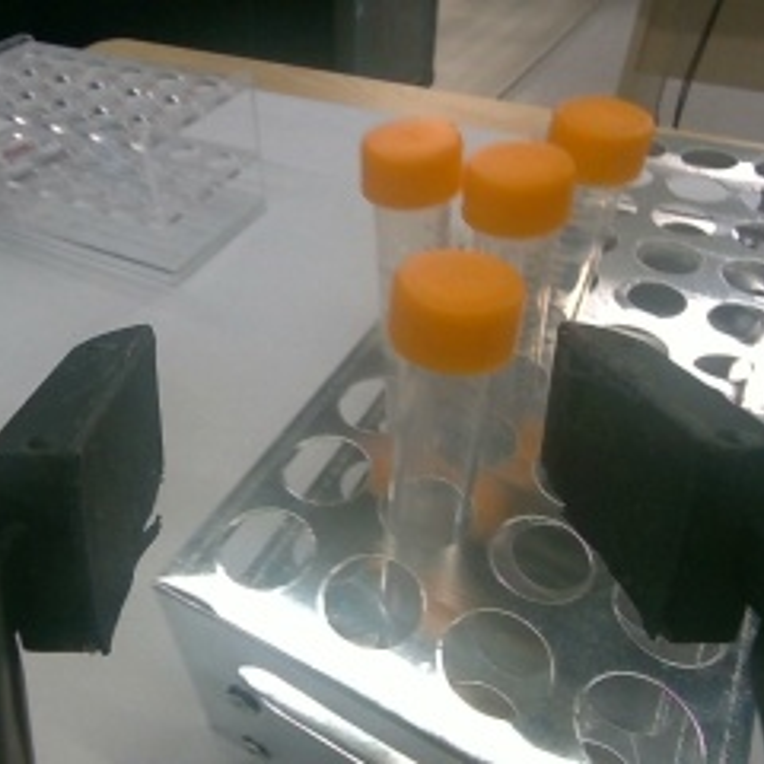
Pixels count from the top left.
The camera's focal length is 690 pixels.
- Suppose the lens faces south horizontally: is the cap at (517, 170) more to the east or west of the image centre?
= west
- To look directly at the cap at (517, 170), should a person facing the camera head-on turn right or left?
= left
